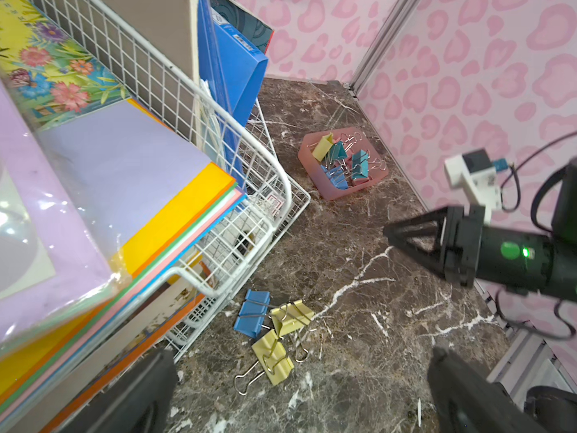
Q: Which way would a fan aimed from the marble at the blue clip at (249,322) push the air, right or left as seen by the camera?
A: left
Q: Panning a tight window horizontally from the marble toward the blue clip: is that a pan to the right or left?
A: left
Q: Reading the picture as a north-up map, is the blue clip further north than the marble?
A: yes
